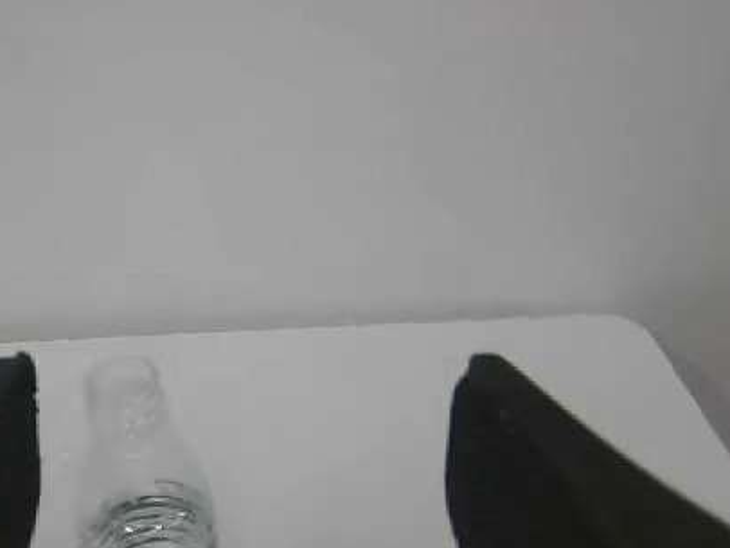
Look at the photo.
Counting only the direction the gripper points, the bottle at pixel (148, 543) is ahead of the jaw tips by 6.4 in.
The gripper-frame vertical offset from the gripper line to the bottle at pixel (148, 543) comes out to 7.5 in down.
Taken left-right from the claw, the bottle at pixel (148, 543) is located 1.3 in left.
